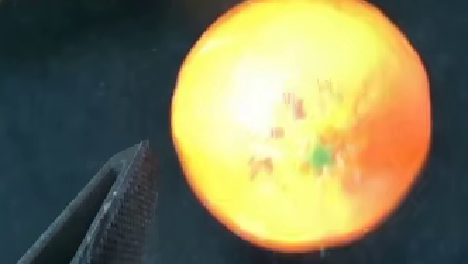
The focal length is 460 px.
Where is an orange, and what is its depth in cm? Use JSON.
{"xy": [300, 105], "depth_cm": 9.8}
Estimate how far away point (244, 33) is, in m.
0.105
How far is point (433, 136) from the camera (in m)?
0.174
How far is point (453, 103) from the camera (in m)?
0.171
